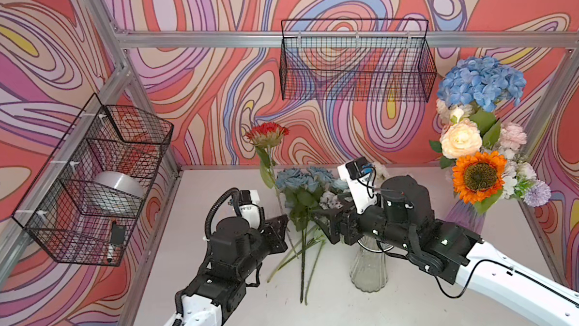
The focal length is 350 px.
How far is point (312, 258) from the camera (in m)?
1.000
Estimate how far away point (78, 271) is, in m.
0.793
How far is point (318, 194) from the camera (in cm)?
105.4
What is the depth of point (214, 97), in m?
1.075
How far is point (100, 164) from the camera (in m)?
0.819
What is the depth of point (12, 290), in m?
0.623
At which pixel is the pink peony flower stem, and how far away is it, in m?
(513, 136), 0.858 m
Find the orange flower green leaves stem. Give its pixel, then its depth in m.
(479, 178), 0.682 m
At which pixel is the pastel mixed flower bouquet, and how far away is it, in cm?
(520, 182), 79.1 cm
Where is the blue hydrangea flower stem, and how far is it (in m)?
(483, 81), 0.754 m
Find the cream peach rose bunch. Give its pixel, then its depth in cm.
(461, 137), 72.7 cm
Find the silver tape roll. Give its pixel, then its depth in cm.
(118, 193), 71.2 cm
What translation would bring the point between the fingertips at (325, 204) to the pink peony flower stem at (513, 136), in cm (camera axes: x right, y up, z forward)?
45.4, 16.2, 14.9
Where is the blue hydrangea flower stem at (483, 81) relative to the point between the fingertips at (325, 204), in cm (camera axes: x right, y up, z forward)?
33.6, 26.2, 4.5
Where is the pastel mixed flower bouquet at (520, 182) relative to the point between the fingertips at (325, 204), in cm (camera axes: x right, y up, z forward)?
43.5, 4.9, 8.2
